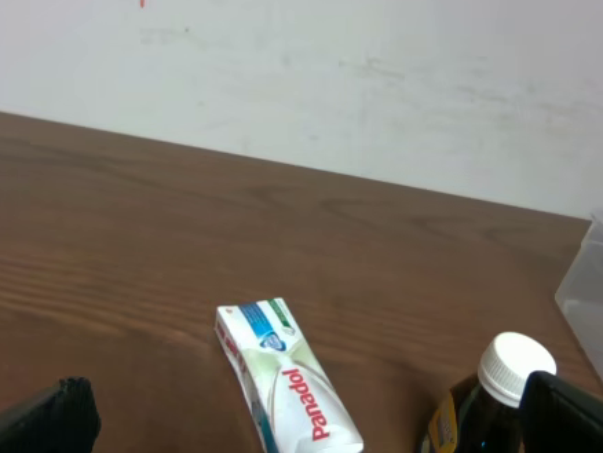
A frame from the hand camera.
Prompt: How far are the pincers' tips from the white cap at (516, 355)?
Response: 15.3cm

Prompt: How far is the white packet at (311, 439) in front of your fingers, counting only the direction they point?
Response: 9.9cm

Prompt: what's the in-plane offset to the white packet at (311, 439) from the tool tip's line
Response: right by 0.7cm, down by 13.3cm

